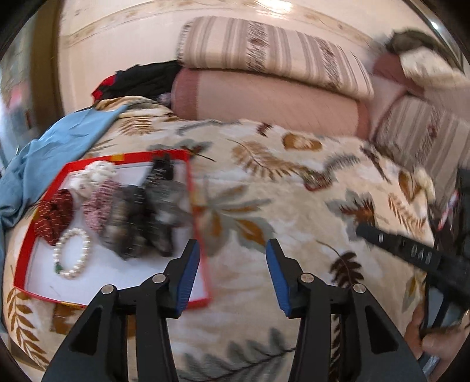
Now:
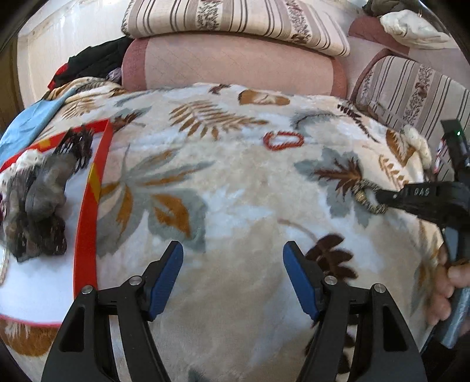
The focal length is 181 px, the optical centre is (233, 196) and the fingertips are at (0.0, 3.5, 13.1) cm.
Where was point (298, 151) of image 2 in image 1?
[328, 192]
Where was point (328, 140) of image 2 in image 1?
[350, 183]
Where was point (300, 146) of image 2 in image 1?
[330, 188]
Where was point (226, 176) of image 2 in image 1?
[283, 210]
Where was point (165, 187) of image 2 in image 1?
[243, 214]
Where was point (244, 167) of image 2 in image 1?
[294, 204]
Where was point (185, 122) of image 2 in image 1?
[246, 163]
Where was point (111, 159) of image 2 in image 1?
[193, 186]
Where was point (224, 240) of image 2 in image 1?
[287, 252]
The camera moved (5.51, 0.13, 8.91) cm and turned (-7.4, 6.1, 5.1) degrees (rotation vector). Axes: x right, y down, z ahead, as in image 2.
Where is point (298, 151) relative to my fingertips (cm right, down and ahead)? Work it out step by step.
In image 1: (328, 192)
Lens distortion: too large to triangulate
Depth ≈ 23.9 cm
Right of the camera ≈ 9.1 cm
Down from the camera ≈ -6.4 cm
From the fingertips = (right, down, depth) − fingertips = (9.1, -6.4, 23.9) − (0.0, 3.5, 13.1) = (9.1, -9.9, 10.8) cm
Between the fingers? no
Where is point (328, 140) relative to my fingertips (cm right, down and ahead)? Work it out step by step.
In image 1: (350, 183)
Lens distortion: too large to triangulate
Depth ≈ 27.7 cm
Right of the camera ≈ 16.6 cm
Down from the camera ≈ -10.0 cm
From the fingertips = (right, down, depth) − fingertips = (16.6, -10.0, 27.7) − (0.0, 3.5, 13.1) = (16.6, -13.5, 14.6) cm
Between the fingers? no
